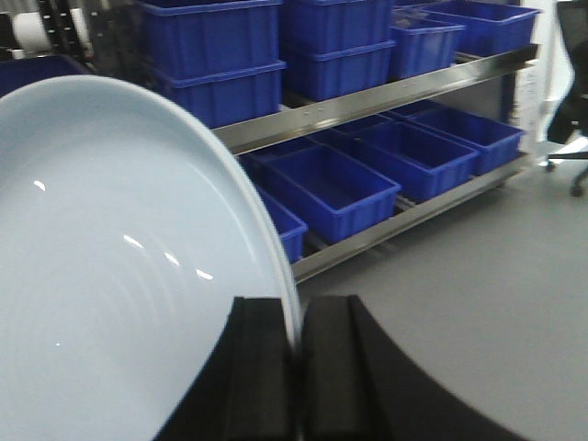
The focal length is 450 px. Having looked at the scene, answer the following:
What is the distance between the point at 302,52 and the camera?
4.877 feet

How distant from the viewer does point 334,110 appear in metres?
1.429

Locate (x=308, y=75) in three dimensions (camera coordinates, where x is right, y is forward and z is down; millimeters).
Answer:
(47, 1450, -414)

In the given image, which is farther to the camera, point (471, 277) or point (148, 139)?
point (471, 277)

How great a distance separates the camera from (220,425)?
7.4cm

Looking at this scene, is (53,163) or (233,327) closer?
(233,327)

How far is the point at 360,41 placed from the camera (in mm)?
1380

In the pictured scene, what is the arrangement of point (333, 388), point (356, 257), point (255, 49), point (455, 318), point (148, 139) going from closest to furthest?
point (333, 388)
point (148, 139)
point (255, 49)
point (455, 318)
point (356, 257)

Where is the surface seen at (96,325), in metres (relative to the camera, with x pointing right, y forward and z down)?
(-0.070, 0.164, 0.043)

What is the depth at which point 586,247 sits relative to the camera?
1425 mm

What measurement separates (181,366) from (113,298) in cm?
3.4

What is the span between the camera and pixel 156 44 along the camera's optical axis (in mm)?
1236

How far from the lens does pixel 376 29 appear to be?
4.267 ft

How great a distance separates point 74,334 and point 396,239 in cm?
197.0

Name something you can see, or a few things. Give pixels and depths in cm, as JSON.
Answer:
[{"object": "pale bluish-white plate", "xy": [119, 257], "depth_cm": 16.1}]

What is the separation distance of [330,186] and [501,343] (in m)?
0.971

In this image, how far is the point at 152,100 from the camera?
14.7 centimetres

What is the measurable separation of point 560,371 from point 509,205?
105.8 centimetres
